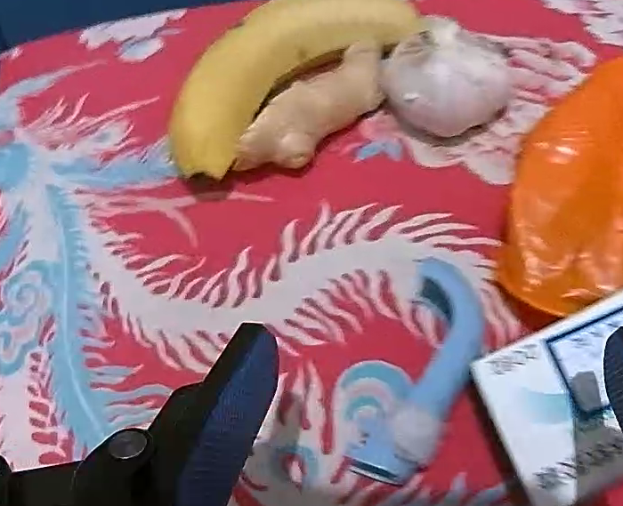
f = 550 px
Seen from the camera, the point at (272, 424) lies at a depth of 16.6 cm.
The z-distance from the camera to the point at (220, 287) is 19.8 cm.
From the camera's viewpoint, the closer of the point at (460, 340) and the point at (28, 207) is the point at (460, 340).
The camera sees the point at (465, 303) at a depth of 16.7 cm.
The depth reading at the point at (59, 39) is 33.0 cm.
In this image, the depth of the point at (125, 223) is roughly 22.3 cm.
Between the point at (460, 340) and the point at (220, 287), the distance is 8.7 cm.
